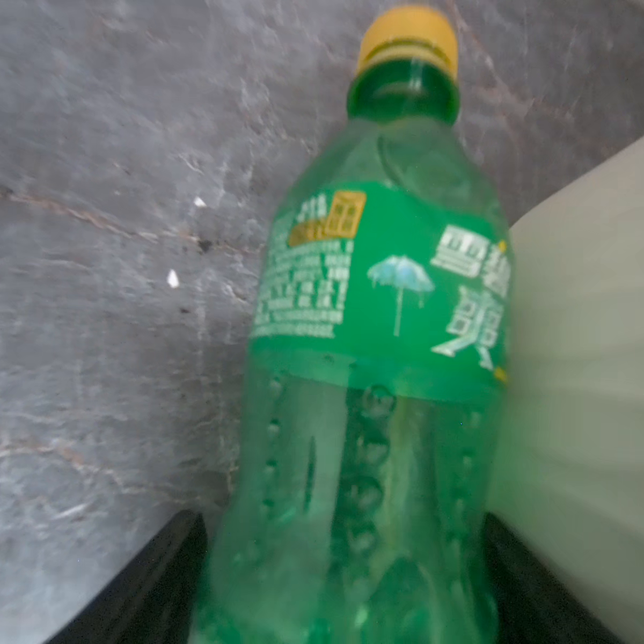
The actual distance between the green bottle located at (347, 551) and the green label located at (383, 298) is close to 4.0 centimetres.
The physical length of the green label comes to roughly 5.1 centimetres.
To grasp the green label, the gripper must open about 3.5 centimetres.
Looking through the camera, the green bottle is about 5.8 centimetres away.
